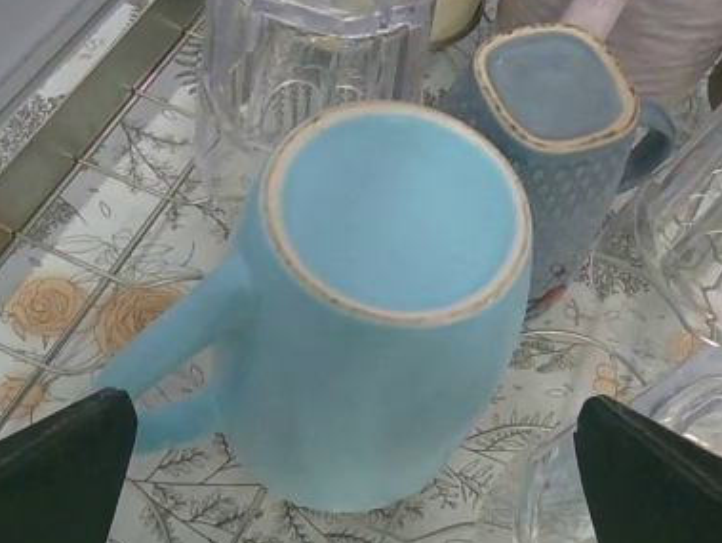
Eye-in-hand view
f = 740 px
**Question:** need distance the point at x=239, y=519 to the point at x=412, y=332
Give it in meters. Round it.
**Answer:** 0.15 m.

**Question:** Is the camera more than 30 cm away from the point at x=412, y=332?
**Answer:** No.

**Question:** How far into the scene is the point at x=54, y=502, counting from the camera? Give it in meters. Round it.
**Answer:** 0.11 m.

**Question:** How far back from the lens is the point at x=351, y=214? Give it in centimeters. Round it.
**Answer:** 15 cm.

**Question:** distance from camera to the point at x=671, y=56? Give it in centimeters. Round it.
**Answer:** 27 cm.

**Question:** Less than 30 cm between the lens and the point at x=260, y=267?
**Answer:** Yes.

